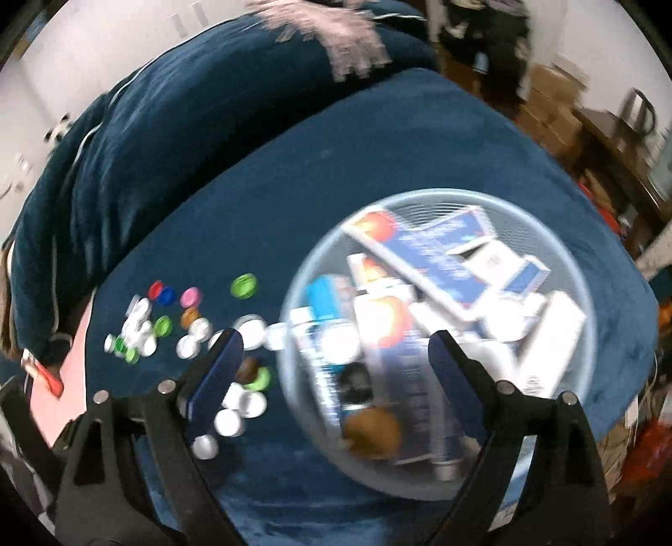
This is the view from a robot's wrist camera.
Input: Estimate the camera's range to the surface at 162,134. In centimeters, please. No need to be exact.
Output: 37
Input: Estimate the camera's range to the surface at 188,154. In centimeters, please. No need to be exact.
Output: 42
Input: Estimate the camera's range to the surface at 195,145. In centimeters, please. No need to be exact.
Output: 42
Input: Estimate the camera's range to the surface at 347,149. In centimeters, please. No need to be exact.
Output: 42
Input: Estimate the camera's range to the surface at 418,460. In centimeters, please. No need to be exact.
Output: 13
